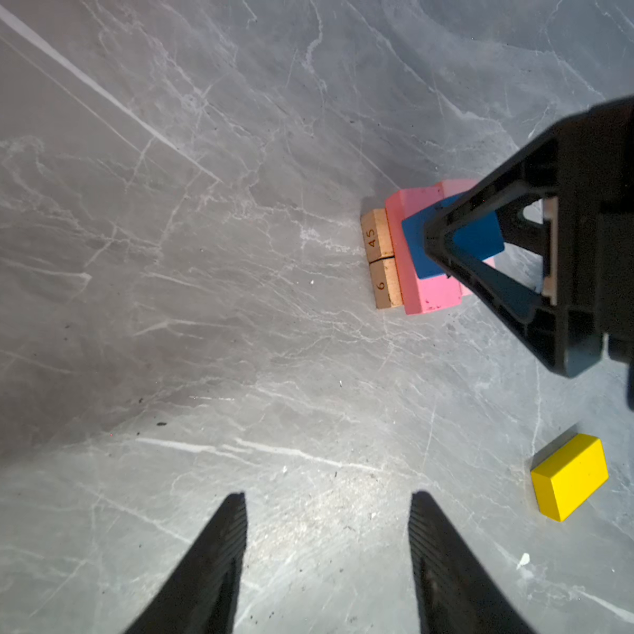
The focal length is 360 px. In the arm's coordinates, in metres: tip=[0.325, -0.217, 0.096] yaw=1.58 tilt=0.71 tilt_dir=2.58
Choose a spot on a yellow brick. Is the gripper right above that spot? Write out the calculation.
Yellow brick: at (569, 476)
Going straight down, the gripper lands at: (251, 445)
Offset right in the picture ≈ 0.214 m
Offset up in the picture ≈ -0.038 m
Picture right, in the arm's axes = (cos(yaw), sin(yaw)) = (cos(1.58), sin(1.58)) = (-0.009, 1.000)
Picture up, in the arm's axes = (-sin(yaw), cos(yaw)) = (-1.000, -0.009)
Move = offset right × picture right + offset up × picture up = 0.214 × (-0.009, 1.000) + (-0.038) × (-1.000, -0.009) = (0.036, 0.214) m
Target = tip + move = (0.325, -0.217) + (0.036, 0.214) = (0.361, -0.003) m
Length of the move = √(0.036² + 0.214²) = 0.217 m
Lined up (within 0.02 m)? 0.217 ≥ 0.02, so no
